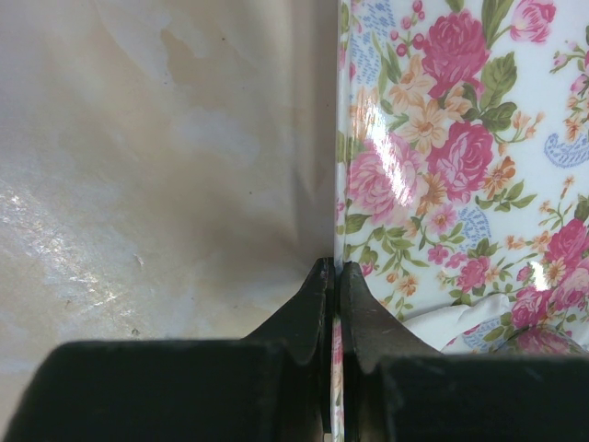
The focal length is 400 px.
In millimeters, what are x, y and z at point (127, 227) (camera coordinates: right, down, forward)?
(-48, 2, 122)

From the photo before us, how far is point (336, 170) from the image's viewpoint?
0.13 metres

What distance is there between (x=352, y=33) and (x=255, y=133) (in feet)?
0.14

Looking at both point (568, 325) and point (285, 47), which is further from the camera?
point (568, 325)

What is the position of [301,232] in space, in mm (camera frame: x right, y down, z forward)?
(3, 4, 138)

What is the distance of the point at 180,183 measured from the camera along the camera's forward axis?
0.396ft

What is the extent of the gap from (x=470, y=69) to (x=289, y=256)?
9.0 centimetres

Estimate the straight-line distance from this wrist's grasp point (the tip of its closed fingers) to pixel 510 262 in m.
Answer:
0.09

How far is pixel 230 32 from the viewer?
0.11 metres

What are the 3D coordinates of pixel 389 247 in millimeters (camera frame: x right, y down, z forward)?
(37, 10, 151)

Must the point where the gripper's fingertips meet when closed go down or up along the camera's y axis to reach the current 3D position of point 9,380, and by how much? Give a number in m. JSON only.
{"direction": "down", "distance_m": 0.030}

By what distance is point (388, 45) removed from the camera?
0.12 m

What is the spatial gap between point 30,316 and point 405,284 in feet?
0.42

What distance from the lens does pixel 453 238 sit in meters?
0.16

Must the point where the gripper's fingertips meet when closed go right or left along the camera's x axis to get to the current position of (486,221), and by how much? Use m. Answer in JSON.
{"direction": "right", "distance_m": 0.064}

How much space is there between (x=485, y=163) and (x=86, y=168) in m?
0.13

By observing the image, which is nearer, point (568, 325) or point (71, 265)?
point (71, 265)

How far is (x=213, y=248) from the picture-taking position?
0.13 m

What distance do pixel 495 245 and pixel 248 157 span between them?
11.4 centimetres

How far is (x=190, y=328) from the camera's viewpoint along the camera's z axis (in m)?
0.14

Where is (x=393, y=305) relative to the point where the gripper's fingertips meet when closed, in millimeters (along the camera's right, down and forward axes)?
(26, 16, 15)

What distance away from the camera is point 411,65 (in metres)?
0.12

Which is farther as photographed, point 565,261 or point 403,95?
point 565,261

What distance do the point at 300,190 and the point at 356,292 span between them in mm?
41

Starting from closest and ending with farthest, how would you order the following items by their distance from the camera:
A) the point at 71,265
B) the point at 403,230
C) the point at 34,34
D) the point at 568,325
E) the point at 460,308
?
the point at 34,34 → the point at 71,265 → the point at 403,230 → the point at 460,308 → the point at 568,325

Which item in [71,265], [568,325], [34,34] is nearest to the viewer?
[34,34]

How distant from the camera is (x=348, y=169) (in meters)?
0.13
